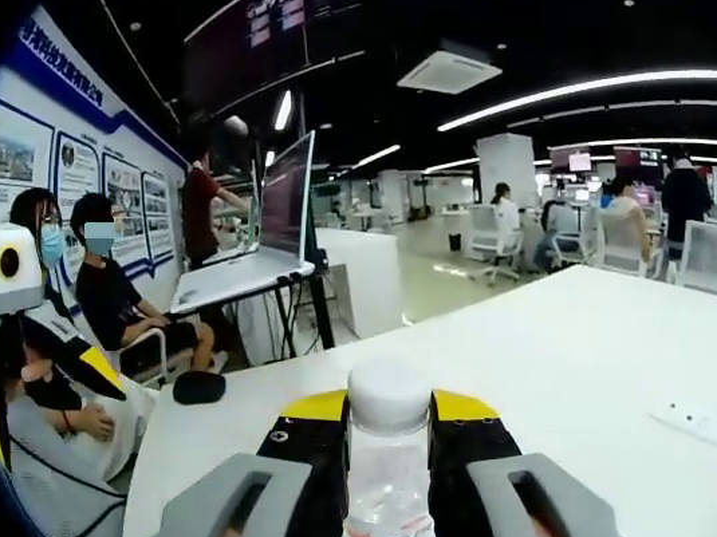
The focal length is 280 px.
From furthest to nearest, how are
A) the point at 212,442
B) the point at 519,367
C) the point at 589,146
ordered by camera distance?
the point at 589,146, the point at 519,367, the point at 212,442

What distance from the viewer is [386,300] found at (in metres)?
2.046

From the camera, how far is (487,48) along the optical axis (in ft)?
6.982

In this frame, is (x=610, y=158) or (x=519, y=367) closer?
(x=519, y=367)

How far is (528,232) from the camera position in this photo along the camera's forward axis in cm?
283.8

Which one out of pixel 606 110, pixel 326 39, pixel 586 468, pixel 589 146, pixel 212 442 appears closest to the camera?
pixel 586 468

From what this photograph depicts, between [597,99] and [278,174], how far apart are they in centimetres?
529.2

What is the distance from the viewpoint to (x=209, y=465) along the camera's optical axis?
0.757 ft

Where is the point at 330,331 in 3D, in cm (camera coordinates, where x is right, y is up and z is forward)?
(-7.4, -16.3, 72.2)

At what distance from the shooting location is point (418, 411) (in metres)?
0.095

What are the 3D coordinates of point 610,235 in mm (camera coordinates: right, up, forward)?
(1967, 268, 1558)

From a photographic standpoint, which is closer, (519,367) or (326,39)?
(519,367)

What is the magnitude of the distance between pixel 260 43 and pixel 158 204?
3743mm

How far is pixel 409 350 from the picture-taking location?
460 millimetres

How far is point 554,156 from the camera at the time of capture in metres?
2.610

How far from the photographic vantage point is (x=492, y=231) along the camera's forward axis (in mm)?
2786

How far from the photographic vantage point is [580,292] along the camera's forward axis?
54.0 centimetres

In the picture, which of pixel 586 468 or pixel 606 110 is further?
pixel 606 110

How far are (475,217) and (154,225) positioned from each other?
13.218 feet

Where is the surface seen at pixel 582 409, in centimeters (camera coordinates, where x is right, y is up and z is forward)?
(25.8, -16.9, 22.3)

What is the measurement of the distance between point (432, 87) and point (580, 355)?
3.599 m

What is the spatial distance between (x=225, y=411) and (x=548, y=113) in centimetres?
591.5

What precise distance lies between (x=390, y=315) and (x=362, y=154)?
3849 millimetres
